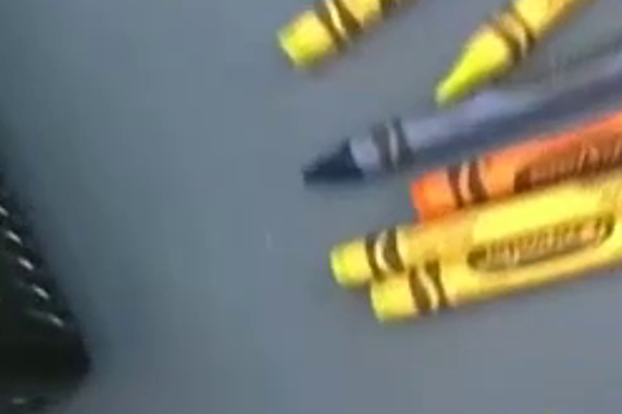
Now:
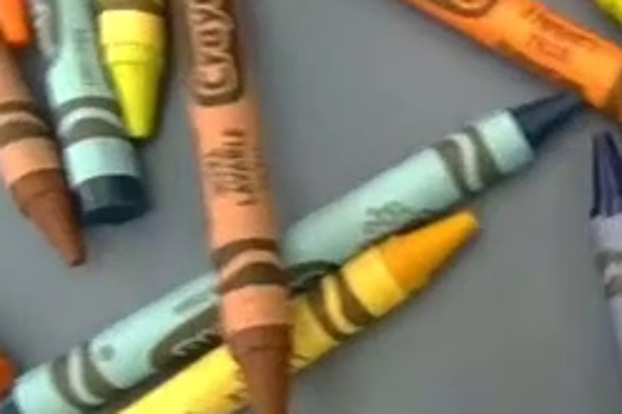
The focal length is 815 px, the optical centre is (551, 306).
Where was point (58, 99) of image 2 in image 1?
out of view
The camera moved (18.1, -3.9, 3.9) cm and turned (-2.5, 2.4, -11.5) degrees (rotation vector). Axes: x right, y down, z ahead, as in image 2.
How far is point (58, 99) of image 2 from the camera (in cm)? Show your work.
Same point in image 1: out of view, so can't triangulate
Depth ≈ 11.6 cm
